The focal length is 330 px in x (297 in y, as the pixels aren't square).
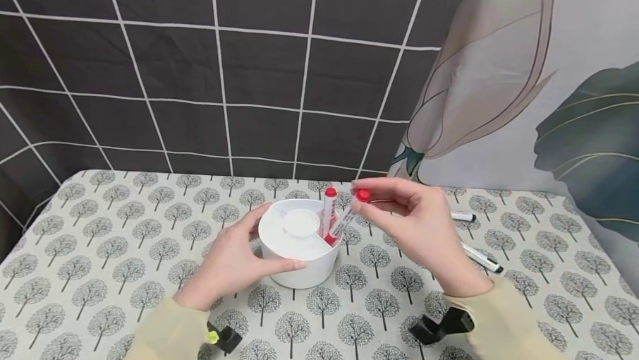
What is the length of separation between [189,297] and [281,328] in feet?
0.52

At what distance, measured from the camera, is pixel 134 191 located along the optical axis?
1.996 feet

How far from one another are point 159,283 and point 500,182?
65.5 centimetres

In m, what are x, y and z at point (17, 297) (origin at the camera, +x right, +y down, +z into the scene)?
(-0.443, 0.190, 0.436)

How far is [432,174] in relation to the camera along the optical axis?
665 mm

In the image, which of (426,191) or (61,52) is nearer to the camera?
(426,191)

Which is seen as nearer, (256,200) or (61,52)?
(61,52)

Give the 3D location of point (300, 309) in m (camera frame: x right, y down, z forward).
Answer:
(-0.028, 0.212, 0.474)

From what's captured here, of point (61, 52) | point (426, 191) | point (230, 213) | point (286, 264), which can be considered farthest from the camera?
point (230, 213)

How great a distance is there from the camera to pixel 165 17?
437mm

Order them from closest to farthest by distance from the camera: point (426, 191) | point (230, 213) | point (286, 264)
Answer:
point (426, 191), point (286, 264), point (230, 213)

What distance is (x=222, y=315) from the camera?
45.3cm

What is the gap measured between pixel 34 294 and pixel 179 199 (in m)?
0.27

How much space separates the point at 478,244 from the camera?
1.926 feet

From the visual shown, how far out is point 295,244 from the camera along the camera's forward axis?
43.3cm

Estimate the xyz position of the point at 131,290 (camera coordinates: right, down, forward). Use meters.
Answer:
(-0.285, 0.185, 0.467)

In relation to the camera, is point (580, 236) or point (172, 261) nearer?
point (172, 261)

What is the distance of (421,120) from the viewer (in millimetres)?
602

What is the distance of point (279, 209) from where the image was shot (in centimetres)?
47.2

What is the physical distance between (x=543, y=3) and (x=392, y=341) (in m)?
0.51

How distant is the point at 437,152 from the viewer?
618mm

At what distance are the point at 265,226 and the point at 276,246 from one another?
3.8 centimetres

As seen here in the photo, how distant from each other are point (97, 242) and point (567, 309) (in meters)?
0.75
